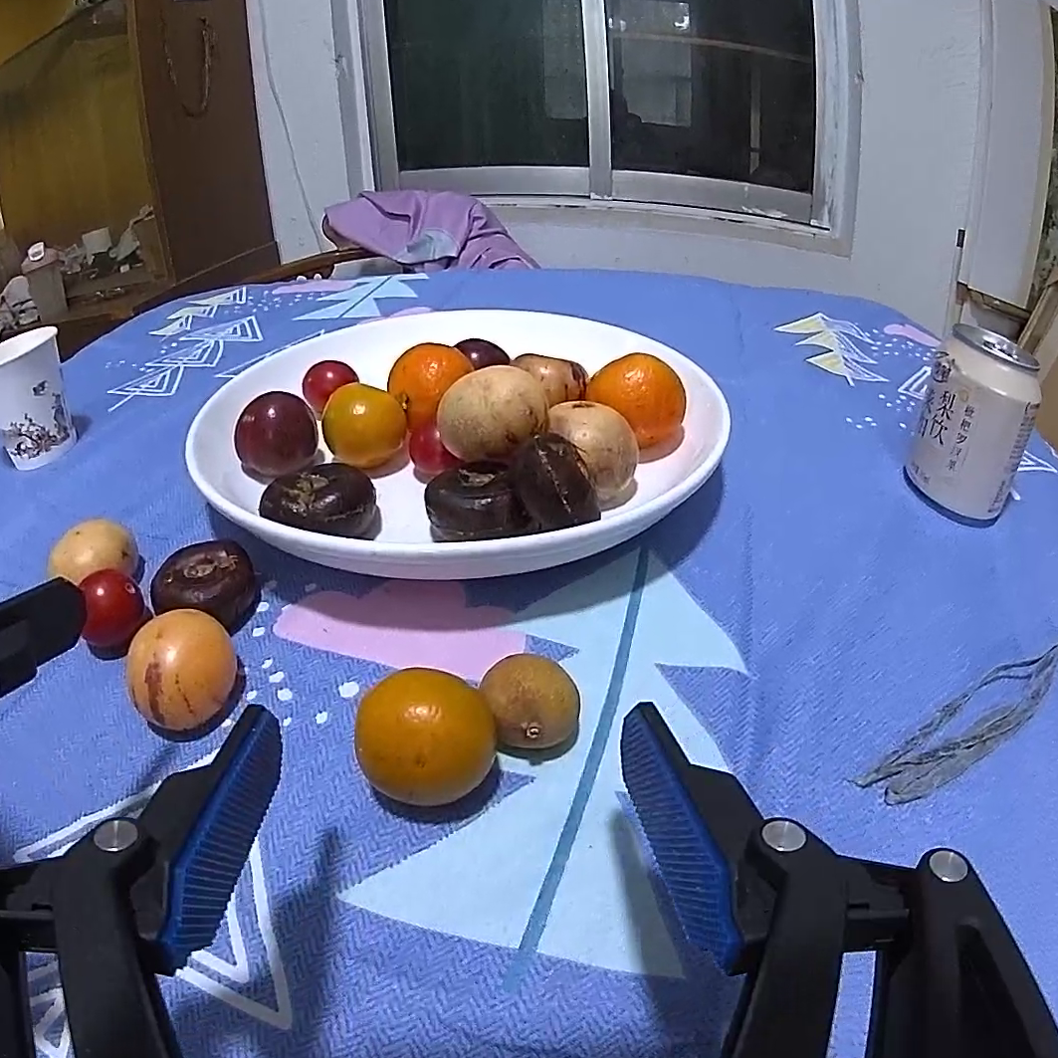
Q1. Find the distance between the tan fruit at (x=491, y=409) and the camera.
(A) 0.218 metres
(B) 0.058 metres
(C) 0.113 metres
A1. A

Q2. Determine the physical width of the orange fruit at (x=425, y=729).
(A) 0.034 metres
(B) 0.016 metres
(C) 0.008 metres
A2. A

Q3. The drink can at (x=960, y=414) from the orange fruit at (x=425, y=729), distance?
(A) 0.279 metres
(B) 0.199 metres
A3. A

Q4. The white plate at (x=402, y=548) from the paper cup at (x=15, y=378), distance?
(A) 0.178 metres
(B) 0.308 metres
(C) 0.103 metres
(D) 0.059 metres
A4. B

